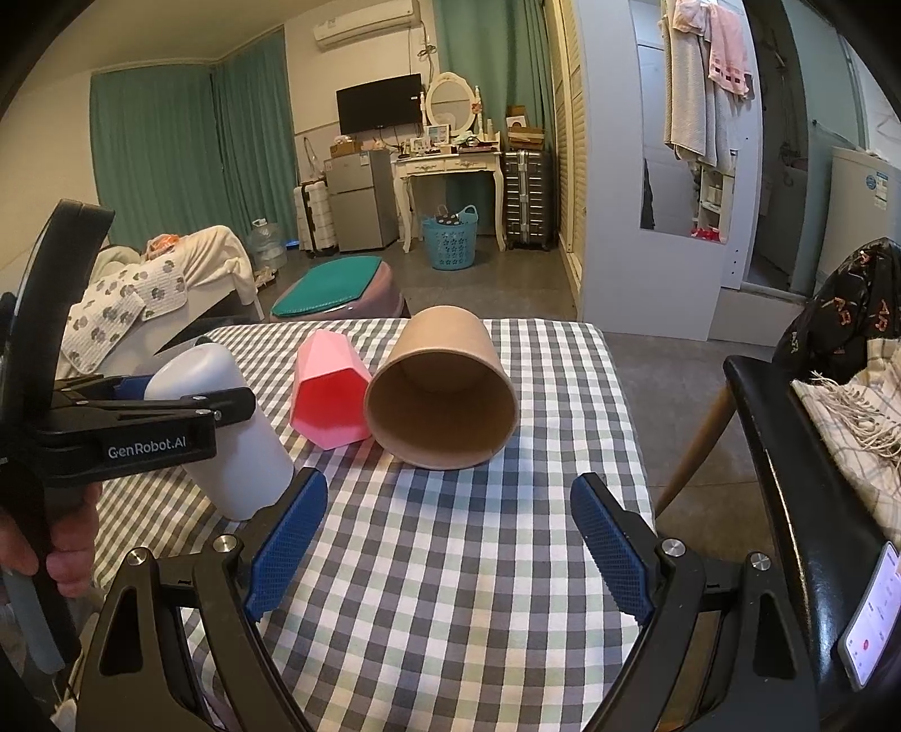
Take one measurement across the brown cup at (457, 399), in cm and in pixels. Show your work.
True span ≈ 8.5 cm
Opposite edges: (388, 355), (511, 434)
Span in pixels = sqrt((511 - 388)^2 + (434 - 355)^2) = 146 px
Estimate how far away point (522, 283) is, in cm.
176.7
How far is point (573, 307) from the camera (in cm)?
151.8
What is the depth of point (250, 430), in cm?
17.4
